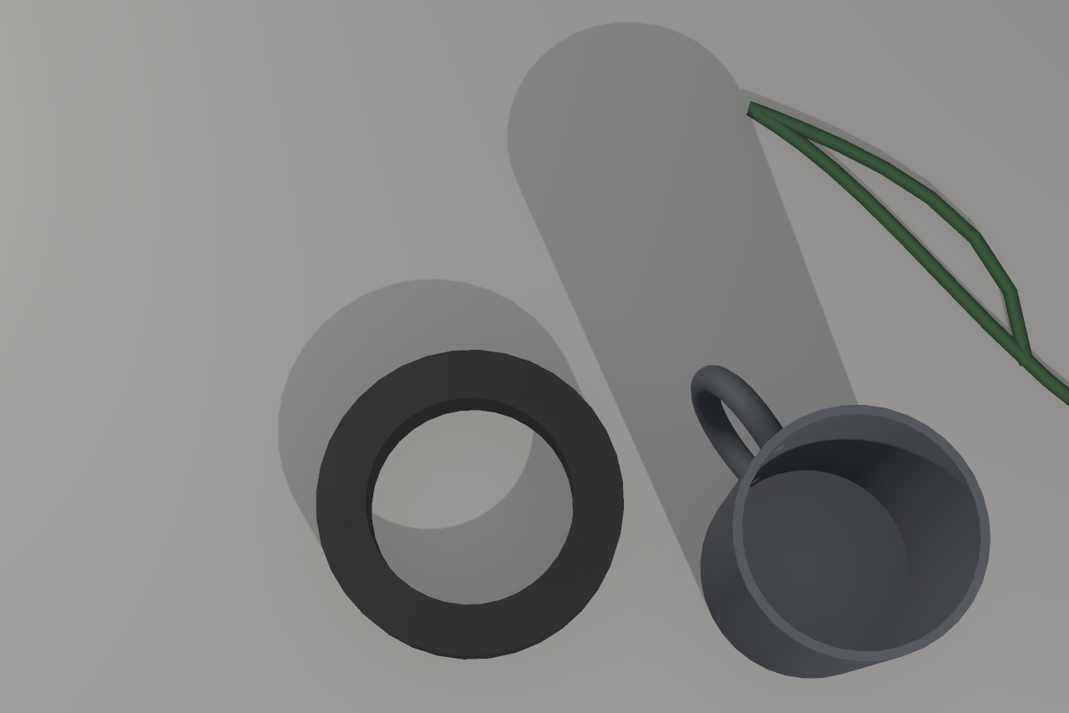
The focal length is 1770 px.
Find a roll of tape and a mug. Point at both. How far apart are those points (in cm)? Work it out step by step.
Roll of tape: at (428, 401), depth: about 65.3 cm
Mug: at (836, 533), depth: about 66.2 cm
Gap in the image plane: about 16.0 cm
Depth gap = 66.2 - 65.3 = 0.9 cm
Total distance = sqrt(gap in the image plane^2 + depth gap^2) = sqrt(16.0^2 + 0.9^2) = 16.0 cm
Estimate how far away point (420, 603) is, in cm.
63.7
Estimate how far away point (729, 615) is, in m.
0.61
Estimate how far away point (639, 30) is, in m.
0.71
